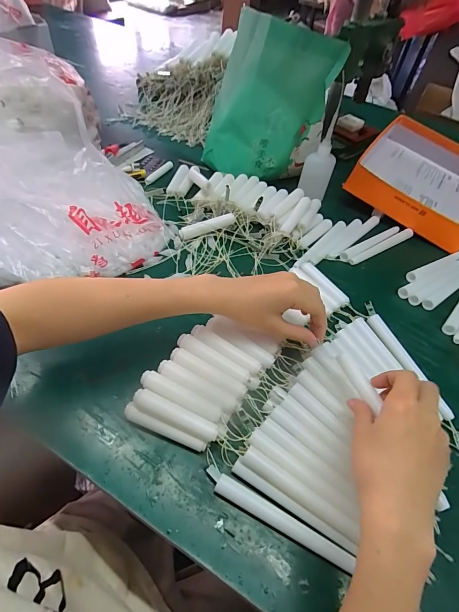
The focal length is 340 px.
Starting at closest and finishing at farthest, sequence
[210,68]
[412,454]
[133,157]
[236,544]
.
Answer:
[412,454] < [236,544] < [133,157] < [210,68]

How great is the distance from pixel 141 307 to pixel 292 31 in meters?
0.439

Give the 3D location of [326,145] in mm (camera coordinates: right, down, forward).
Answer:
(160, -262, 573)

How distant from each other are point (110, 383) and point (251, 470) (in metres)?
0.183

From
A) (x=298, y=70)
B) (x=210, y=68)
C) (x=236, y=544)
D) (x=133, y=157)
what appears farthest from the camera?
(x=210, y=68)

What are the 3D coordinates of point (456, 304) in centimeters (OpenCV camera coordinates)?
(33.0, 0.0, 49.6)

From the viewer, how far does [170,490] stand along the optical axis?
11.84 inches

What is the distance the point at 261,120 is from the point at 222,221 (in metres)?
0.188

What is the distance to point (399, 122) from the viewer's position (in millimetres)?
757

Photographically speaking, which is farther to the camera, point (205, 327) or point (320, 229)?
point (320, 229)

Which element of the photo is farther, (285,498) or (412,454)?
(285,498)

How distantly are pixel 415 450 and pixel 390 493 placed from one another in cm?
3.5

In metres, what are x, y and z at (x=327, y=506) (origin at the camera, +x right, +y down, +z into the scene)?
(0.086, 0.177, 0.285)

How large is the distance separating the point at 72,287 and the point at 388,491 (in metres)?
0.306

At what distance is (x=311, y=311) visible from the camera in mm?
349

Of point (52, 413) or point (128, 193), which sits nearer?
point (52, 413)

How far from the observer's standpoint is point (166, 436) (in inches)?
12.74

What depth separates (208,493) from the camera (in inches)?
11.87

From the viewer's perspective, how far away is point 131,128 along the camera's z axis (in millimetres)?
821

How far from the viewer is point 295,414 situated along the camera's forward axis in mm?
338

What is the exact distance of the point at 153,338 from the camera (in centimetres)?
41.8

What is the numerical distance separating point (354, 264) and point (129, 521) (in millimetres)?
538

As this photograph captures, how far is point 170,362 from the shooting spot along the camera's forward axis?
35.8 centimetres
